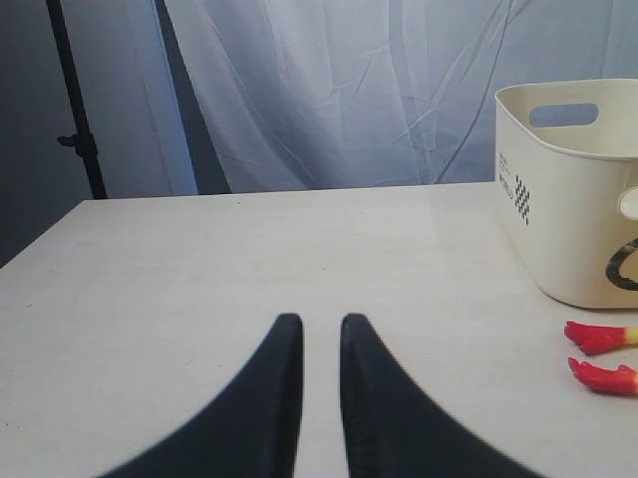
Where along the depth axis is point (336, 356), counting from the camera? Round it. Around 40 centimetres.
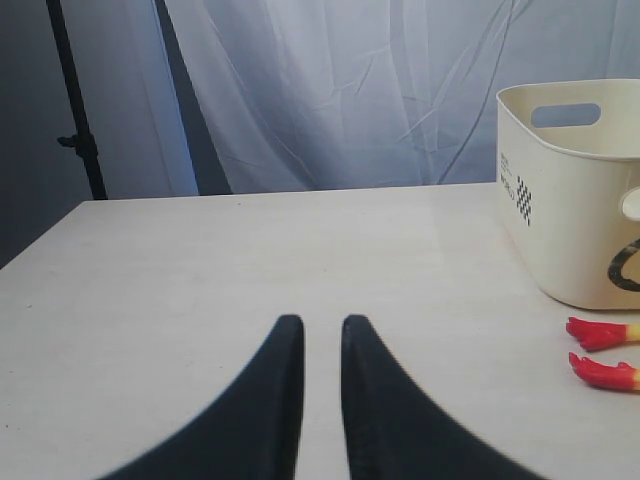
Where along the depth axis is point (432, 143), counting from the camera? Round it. Around 81 centimetres.
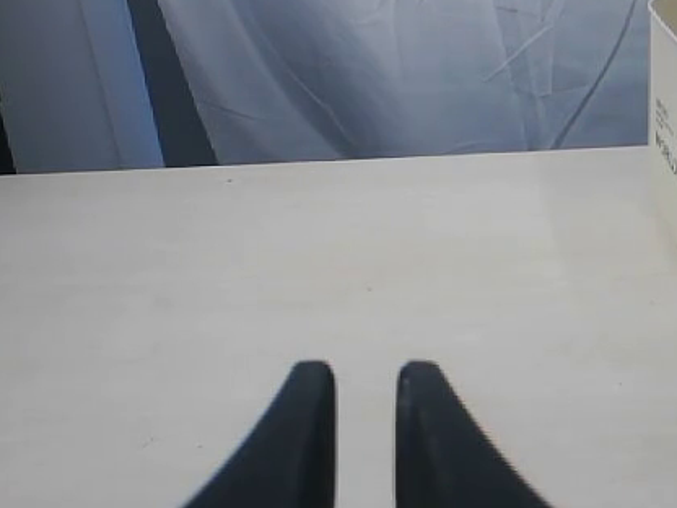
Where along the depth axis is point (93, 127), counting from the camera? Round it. Around 110 centimetres.
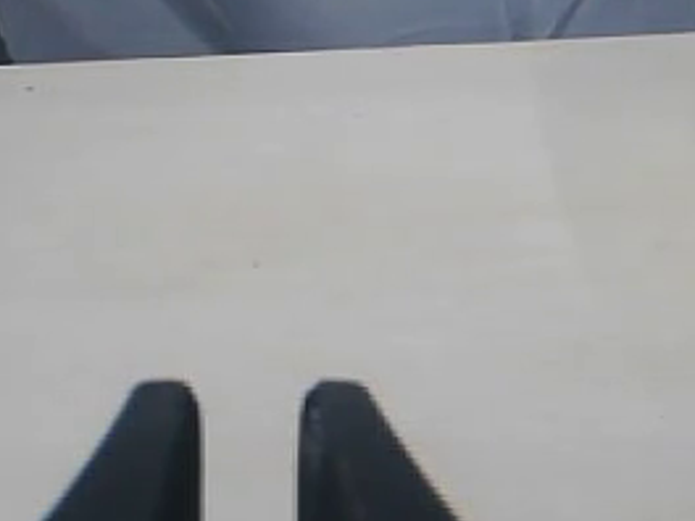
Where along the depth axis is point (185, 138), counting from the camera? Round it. Around 61 centimetres.
